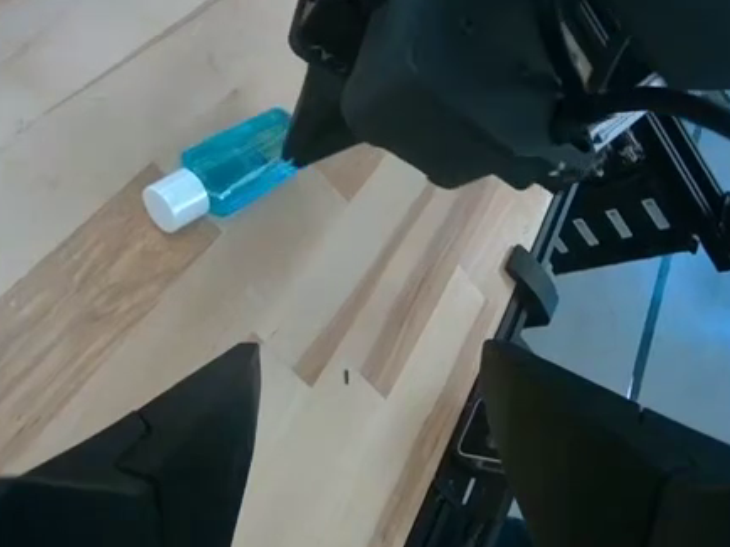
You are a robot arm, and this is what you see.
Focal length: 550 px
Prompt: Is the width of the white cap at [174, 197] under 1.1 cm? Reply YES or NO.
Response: NO.

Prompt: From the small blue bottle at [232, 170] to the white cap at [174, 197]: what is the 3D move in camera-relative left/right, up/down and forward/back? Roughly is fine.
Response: Left by 2 cm, down by 1 cm, back by 2 cm.

